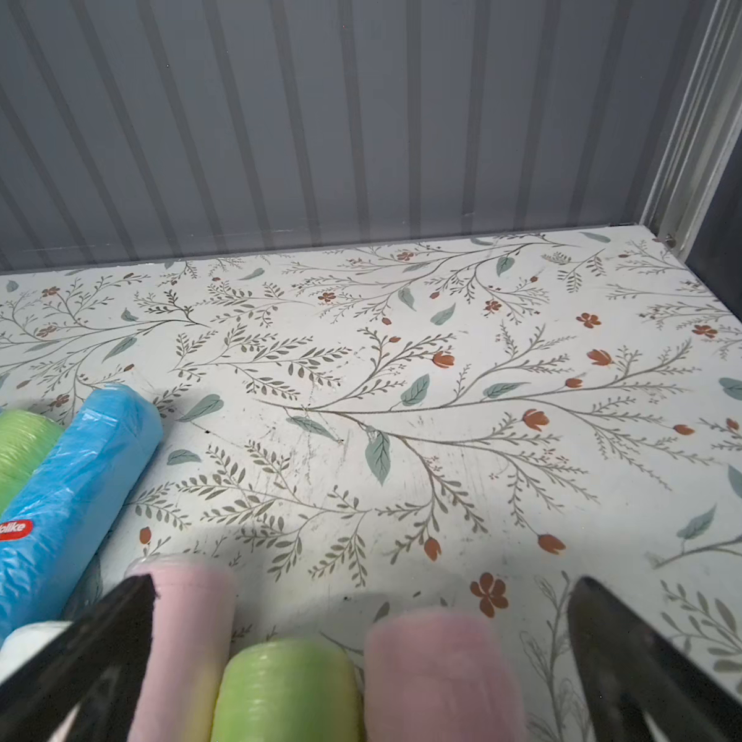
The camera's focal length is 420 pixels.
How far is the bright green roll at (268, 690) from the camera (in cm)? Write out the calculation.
Real size ≈ 4.6 cm
Edges: (219, 690), (357, 690)
Size in pixels = 357 - 219 = 138 px
Depth = focal length * real size / size in pixels = 420 * 4.6 / 138 = 14.0 cm
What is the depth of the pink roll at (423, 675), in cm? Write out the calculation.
Real size ≈ 4.9 cm
Edges: (365, 675), (513, 675)
Size in pixels = 513 - 365 = 148 px
Depth = focal length * real size / size in pixels = 420 * 4.9 / 148 = 13.9 cm
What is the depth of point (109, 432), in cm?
22.5
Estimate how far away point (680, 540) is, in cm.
19.8
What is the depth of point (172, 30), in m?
0.357
